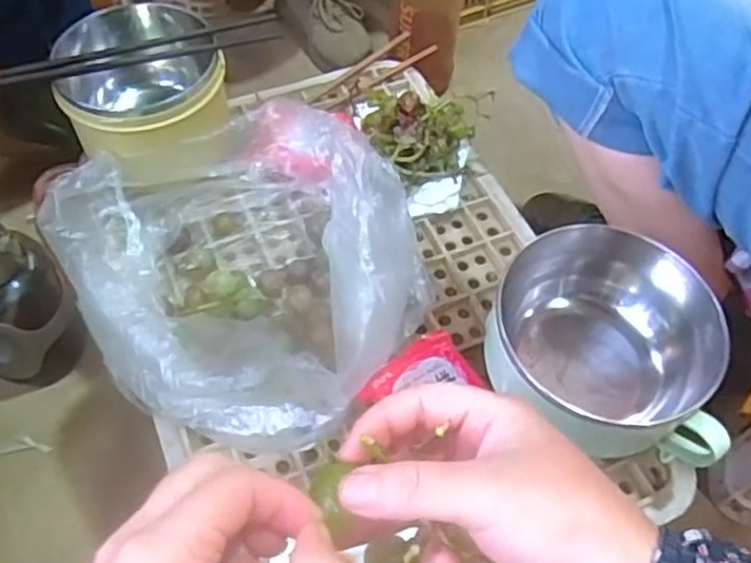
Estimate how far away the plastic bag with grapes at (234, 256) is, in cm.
54.0
